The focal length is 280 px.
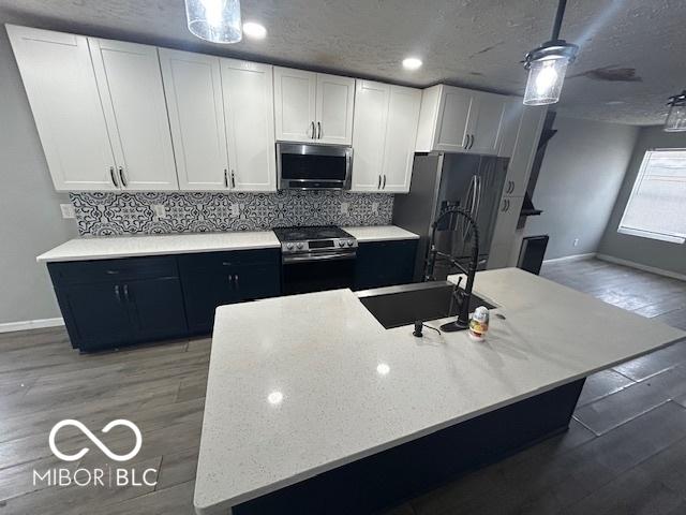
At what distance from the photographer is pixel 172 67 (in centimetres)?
217

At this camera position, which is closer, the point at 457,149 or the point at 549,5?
the point at 549,5

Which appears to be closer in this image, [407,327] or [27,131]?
[407,327]

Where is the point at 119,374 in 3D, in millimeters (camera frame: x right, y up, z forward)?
(-1713, -900, 2152)

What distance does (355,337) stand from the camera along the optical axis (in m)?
1.24

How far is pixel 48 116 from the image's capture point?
203 cm

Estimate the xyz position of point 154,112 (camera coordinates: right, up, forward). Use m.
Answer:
(-1.49, 1.15, 2.22)

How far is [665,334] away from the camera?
1368 millimetres

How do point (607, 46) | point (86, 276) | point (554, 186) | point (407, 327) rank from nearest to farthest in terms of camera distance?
point (407, 327) → point (607, 46) → point (86, 276) → point (554, 186)

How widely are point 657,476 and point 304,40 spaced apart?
11.4ft

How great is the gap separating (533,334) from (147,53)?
311 centimetres

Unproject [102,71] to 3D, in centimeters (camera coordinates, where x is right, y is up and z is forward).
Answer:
(-175, 135, 204)

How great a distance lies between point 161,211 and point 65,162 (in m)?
0.72

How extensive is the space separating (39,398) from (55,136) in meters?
1.86

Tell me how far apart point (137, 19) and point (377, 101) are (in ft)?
6.44

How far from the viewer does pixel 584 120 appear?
15.0 feet

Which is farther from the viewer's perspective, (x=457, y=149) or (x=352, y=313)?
(x=457, y=149)

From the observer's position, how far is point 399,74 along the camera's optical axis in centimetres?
262

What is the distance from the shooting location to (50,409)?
1.85 meters

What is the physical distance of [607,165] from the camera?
502 cm

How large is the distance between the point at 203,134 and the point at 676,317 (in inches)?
226

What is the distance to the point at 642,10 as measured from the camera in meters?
1.39

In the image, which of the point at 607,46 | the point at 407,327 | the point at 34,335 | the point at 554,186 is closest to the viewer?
the point at 407,327
